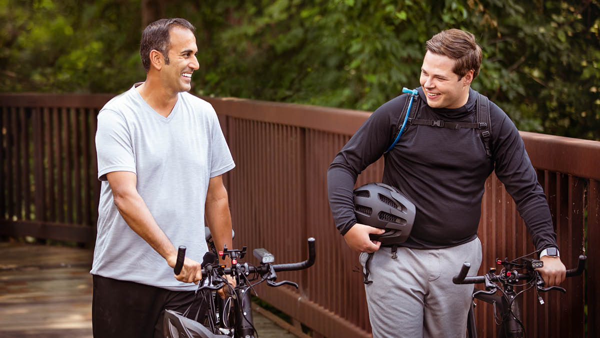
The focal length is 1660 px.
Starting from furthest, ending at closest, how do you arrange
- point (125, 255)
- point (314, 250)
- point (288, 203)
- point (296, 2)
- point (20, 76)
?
point (20, 76)
point (296, 2)
point (288, 203)
point (125, 255)
point (314, 250)

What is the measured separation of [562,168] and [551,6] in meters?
7.99

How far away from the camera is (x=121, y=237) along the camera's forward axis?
6839 mm

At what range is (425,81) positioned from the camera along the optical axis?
20.9ft

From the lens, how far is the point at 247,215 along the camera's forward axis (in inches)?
513

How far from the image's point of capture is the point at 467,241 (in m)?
6.76

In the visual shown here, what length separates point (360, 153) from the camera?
6.68 m

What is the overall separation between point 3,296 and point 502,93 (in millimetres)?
4812

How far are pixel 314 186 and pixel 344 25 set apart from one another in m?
4.73

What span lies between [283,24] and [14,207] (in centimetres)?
385

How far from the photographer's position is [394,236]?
6.52 meters

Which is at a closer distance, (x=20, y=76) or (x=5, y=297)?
(x=5, y=297)

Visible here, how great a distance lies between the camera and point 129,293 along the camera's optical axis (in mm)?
6989

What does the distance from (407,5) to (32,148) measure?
772cm

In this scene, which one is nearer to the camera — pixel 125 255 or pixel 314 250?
pixel 314 250

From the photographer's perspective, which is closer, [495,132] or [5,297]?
[495,132]

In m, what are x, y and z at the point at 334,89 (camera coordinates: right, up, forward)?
(0.35, 0.81, 17.05)

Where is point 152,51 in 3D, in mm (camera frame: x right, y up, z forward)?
(-592, 470, 6675)

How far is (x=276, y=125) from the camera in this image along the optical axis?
12134 mm

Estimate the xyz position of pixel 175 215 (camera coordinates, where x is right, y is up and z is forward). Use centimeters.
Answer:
(-51, -19, 678)

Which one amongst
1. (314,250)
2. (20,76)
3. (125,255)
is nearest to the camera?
(314,250)

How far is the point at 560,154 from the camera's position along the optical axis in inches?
273

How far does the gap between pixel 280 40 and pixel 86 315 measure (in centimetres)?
643
